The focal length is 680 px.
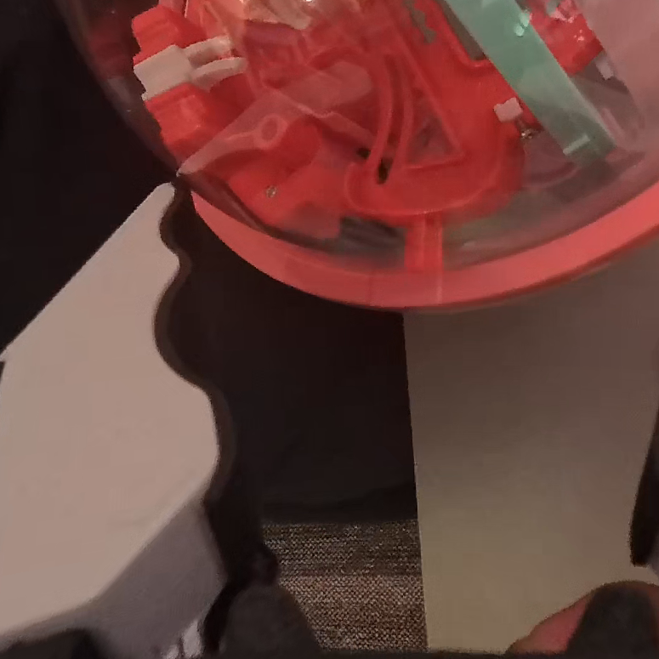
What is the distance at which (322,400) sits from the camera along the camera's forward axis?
0.308 meters

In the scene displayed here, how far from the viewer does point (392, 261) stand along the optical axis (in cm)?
10.7

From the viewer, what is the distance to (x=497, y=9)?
0.265ft

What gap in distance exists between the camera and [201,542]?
0.075m

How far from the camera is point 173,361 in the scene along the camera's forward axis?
3.60 inches

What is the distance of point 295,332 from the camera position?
1.001 feet
